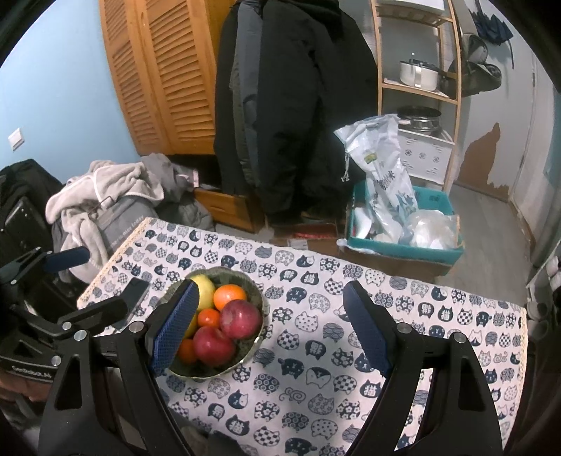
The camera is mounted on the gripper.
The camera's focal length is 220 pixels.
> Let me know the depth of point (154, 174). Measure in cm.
Roughly 79.6 centimetres
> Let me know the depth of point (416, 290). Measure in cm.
Roughly 35.1 centimetres
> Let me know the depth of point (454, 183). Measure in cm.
Roughly 116.5 centimetres
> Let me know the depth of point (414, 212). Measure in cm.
Roughly 50.0 centimetres
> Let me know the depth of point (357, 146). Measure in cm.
Roughly 47.8 centimetres
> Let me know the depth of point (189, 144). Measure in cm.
Roughly 84.8 centimetres
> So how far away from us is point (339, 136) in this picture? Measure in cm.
Roughly 47.7 centimetres
